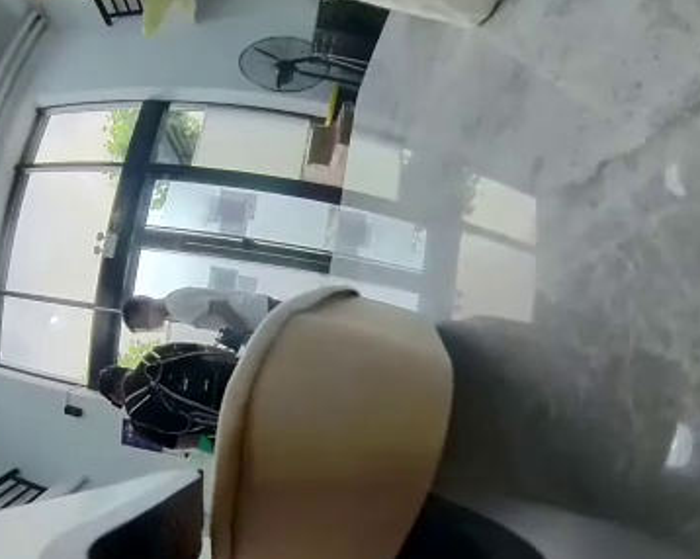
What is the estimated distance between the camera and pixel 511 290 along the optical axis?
13.0 cm

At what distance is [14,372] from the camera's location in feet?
6.105

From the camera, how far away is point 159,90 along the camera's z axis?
2.694m

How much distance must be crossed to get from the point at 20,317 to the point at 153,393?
3.143 m

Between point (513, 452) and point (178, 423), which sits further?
point (178, 423)

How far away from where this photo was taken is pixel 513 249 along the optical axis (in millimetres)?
133

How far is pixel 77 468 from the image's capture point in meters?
1.815

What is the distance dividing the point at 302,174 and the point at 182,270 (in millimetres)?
1637

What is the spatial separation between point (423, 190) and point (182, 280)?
9.915 feet

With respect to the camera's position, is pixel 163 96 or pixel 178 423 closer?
pixel 178 423

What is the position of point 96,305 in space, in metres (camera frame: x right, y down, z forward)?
(-2.587, 0.184, 2.363)

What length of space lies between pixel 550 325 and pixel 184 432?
1.216 m

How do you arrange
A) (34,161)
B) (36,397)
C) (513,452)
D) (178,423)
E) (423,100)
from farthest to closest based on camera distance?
(34,161) → (36,397) → (178,423) → (423,100) → (513,452)

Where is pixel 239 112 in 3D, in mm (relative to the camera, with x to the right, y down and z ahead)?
(-1184, -1984, 3134)

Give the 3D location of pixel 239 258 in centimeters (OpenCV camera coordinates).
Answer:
(-110.9, -23.2, 288.7)

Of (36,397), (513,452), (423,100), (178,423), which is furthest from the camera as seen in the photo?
(36,397)

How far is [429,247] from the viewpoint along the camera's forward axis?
216mm

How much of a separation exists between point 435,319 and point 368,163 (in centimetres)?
29.7

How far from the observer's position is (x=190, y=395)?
94.0 cm

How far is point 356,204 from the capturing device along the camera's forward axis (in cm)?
45.5

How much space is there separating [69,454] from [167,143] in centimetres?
361.2

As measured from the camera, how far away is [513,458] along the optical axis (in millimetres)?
104

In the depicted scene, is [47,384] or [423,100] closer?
[423,100]
